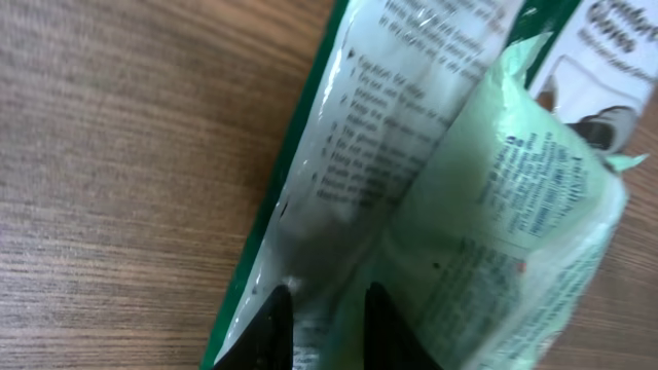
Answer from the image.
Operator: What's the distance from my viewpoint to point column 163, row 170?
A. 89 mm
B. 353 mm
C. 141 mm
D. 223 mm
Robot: A.
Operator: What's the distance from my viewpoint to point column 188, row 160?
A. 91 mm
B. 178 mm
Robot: A.
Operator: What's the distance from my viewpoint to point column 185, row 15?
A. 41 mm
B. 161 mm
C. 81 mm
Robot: C.
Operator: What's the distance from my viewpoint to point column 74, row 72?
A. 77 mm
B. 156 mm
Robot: A.
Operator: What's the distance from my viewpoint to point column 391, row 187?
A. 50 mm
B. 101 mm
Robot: B.
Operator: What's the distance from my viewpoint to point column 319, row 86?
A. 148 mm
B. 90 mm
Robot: B.
